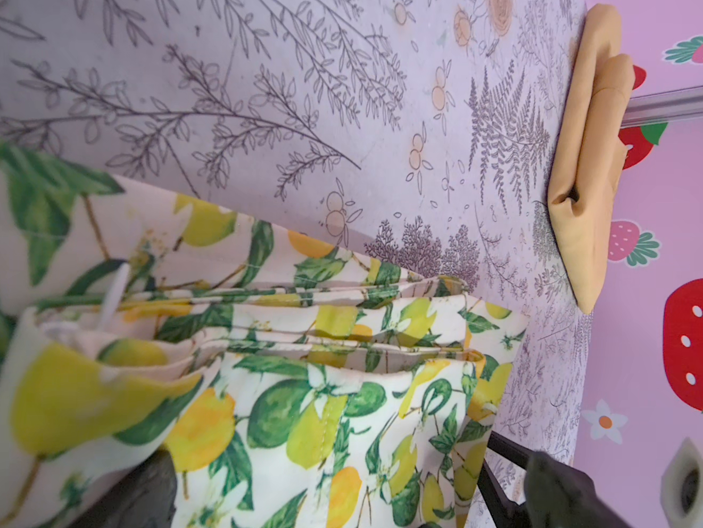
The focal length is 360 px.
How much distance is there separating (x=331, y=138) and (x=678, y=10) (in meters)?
0.504

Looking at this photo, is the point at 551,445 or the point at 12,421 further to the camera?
the point at 551,445

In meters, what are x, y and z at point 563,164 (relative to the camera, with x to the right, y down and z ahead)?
(0.189, -0.083, 0.315)

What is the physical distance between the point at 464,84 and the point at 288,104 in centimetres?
12.4

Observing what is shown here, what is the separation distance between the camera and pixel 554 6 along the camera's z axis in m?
0.289

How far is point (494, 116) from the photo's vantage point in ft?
0.754

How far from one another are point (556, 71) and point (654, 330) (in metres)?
0.446

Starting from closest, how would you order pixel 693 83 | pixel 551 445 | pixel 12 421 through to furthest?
pixel 12 421
pixel 551 445
pixel 693 83

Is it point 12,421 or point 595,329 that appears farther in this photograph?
point 595,329

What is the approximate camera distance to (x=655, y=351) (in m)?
0.539

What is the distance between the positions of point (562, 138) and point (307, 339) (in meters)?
0.310

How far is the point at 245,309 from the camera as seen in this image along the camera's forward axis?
0.119m

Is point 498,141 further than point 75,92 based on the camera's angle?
Yes

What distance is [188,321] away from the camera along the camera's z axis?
0.349 ft

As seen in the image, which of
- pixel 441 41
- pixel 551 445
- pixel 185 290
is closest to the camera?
pixel 185 290

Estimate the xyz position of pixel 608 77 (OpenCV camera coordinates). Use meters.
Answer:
(0.248, -0.168, 0.341)

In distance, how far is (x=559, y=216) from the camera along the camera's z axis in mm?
309

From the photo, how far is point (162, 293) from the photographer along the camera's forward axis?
0.102 meters

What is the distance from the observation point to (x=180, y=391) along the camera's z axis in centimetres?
9.5

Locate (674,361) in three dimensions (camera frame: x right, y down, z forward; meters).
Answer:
(0.477, 0.135, 0.523)

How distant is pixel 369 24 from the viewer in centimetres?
14.1

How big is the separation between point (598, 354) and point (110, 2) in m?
0.713

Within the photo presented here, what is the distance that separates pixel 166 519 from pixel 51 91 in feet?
0.319
